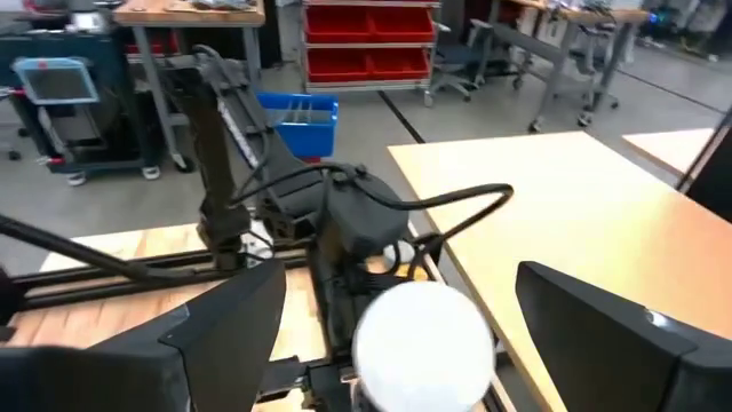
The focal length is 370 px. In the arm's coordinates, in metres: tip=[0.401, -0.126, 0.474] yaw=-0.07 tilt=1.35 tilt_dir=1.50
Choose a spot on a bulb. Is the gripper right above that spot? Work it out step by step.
Bulb: pixel (423, 332)
Going straight down, the gripper lands: below the image
Offset right in the image ~ 0.015 m
Offset up in the image ~ 0.022 m
Image right, in the arm's axes = (cos(yaw), sin(yaw)) = (cos(-0.07), sin(-0.07)) = (0.998, -0.070)
Image up, in the arm's axes = (-sin(yaw), cos(yaw)) = (0.070, 0.998)
Move = offset right * image right + offset up * image up = 0.015 * (0.998, -0.070) + 0.022 * (0.070, 0.998) = (0.017, 0.021) m
New position = tip + move = (0.401, -0.126) + (0.017, 0.021) = (0.418, -0.105) m
Length of the move = sqrt(0.017**2 + 0.021**2) = 0.027 m
Lined up (within 0.02 m)? 0.027 >= 0.02, so no
